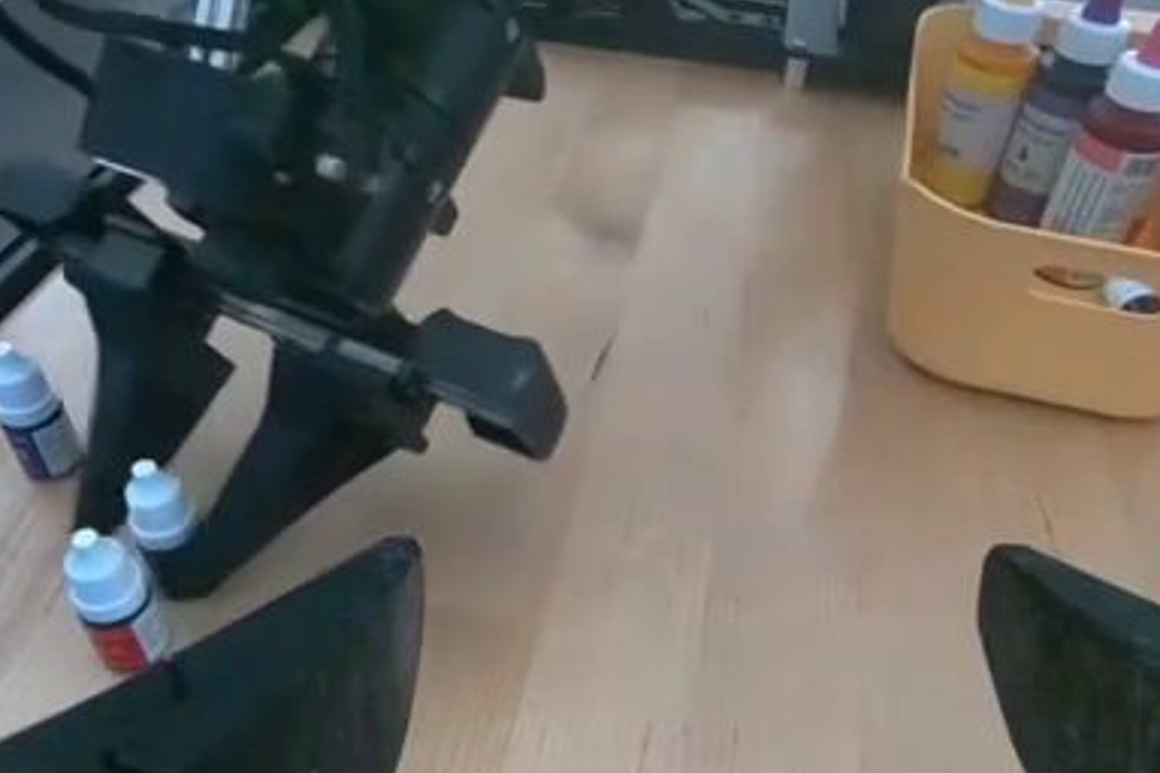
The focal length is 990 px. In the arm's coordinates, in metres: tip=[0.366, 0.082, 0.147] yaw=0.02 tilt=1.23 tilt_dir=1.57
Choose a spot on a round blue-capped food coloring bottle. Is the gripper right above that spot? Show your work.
Round blue-capped food coloring bottle: at (31, 415)
Where the gripper would land: below the image
Offset right in the image ≈ -0.182 m
Offset up in the image ≈ 0.159 m
Image right, in the arm's axes = (cos(yaw), sin(yaw)) = (cos(0.02), sin(0.02)) = (1.000, 0.020)
Image up, in the arm's axes = (-sin(yaw), cos(yaw)) = (-0.020, 1.000)
Move = offset right * image right + offset up * image up = -0.182 * (1.000, 0.020) + 0.159 * (-0.020, 1.000) = (-0.185, 0.155) m
New position = tip + move = (0.366, 0.082) + (-0.185, 0.155) = (0.181, 0.237) m
Length of the move = sqrt((-0.185)^2 + 0.155^2) = 0.241 m
Lined up (within 0.02 m)? 0.241 >= 0.02, so no
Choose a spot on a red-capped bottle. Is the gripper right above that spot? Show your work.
Red-capped bottle: at (1107, 185)
Where the gripper would land: below the image
Offset right in the image ≈ 0.189 m
Offset up in the image ≈ 0.290 m
Image right, in the arm's axes = (cos(yaw), sin(yaw)) = (cos(0.02), sin(0.02)) = (1.000, 0.020)
Image up, in the arm's axes = (-sin(yaw), cos(yaw)) = (-0.020, 1.000)
Move = offset right * image right + offset up * image up = 0.189 * (1.000, 0.020) + 0.290 * (-0.020, 1.000) = (0.183, 0.294) m
New position = tip + move = (0.366, 0.082) + (0.183, 0.294) = (0.549, 0.376) m
Length of the move = sqrt(0.183^2 + 0.294^2) = 0.346 m
Lined up (within 0.02 m)? 0.346 >= 0.02, so no
